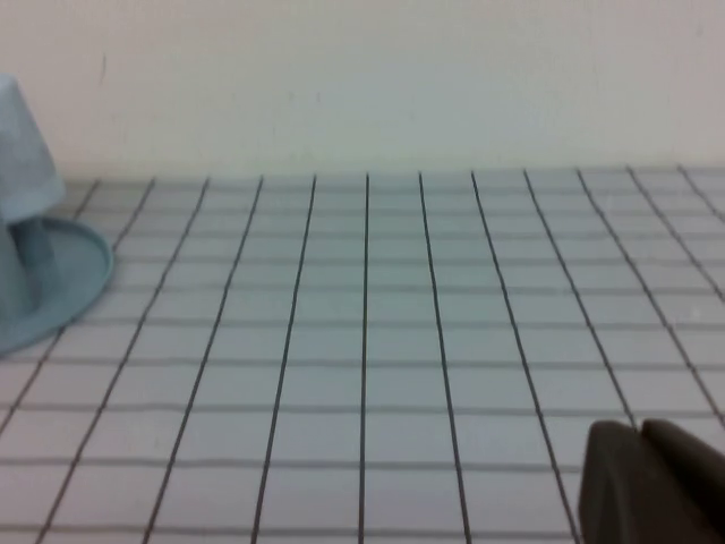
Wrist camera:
Estimate depth: the surface at (x=28, y=18).
Answer:
Around 49.3 centimetres.
How far is the surface at (x=716, y=175) from where the picture was taken?
Answer:
Around 56.9 centimetres.
Find the distance between the surface at (x=70, y=224) and the camera.
Answer:
Around 47.9 centimetres.
I'd like the distance from the camera to the surface at (x=666, y=341).
Answer:
Around 39.7 centimetres.
